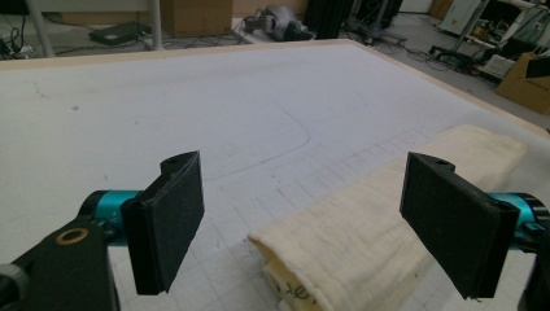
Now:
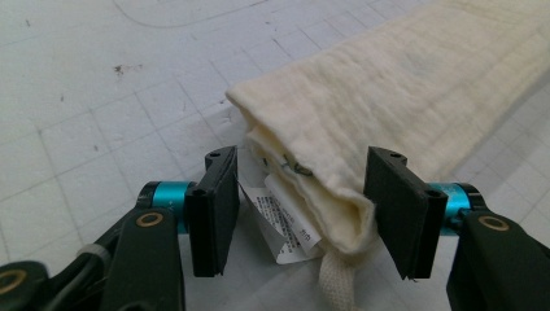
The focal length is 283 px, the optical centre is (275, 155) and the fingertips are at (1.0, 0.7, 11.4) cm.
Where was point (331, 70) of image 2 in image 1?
[321, 213]
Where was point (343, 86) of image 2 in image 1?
[330, 223]
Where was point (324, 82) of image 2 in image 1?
[318, 221]
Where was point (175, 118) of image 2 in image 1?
[212, 253]
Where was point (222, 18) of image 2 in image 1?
[241, 173]
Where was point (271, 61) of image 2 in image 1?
[278, 207]
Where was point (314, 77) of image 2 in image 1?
[310, 218]
